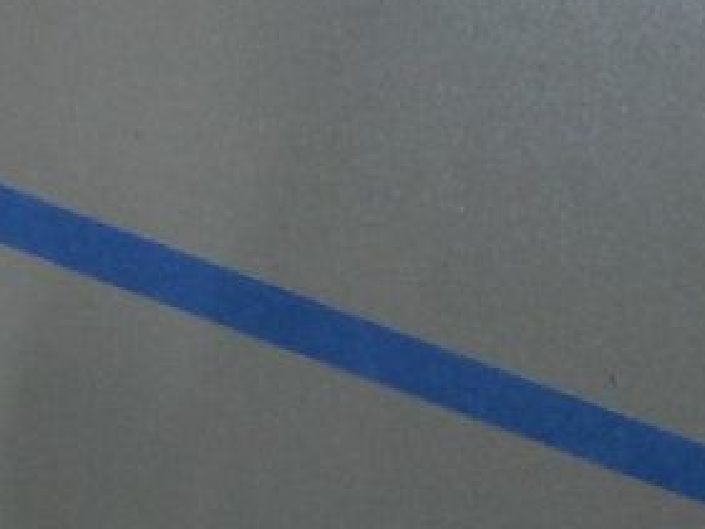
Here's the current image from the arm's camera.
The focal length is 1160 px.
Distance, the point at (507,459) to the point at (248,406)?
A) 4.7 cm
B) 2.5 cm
A)
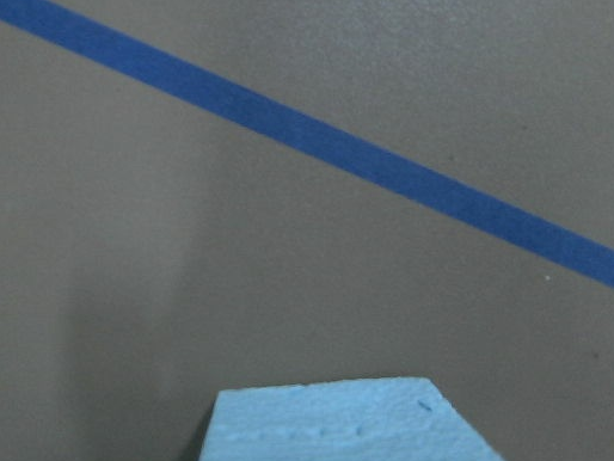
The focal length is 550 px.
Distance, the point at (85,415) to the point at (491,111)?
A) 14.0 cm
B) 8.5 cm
A)
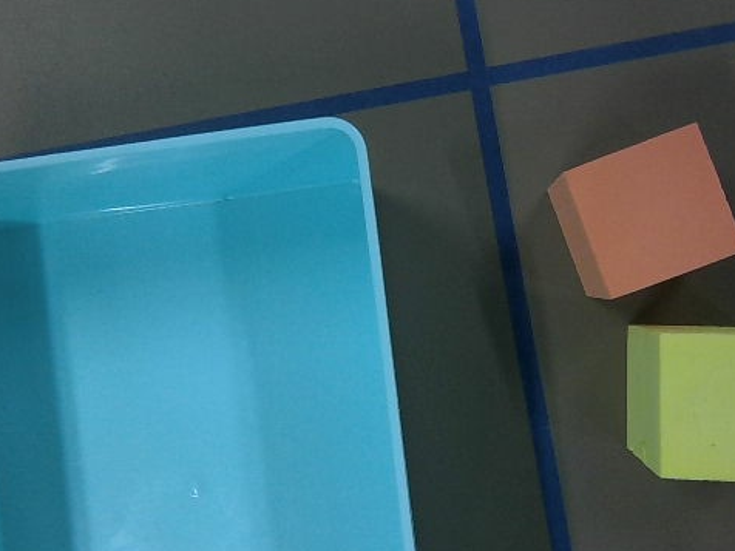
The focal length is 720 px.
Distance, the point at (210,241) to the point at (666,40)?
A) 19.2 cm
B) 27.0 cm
B)
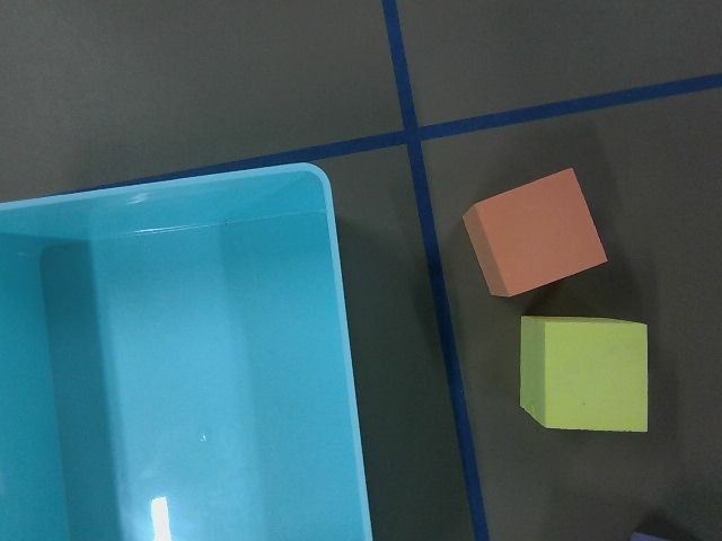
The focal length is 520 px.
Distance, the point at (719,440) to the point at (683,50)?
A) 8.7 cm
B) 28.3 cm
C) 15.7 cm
B)
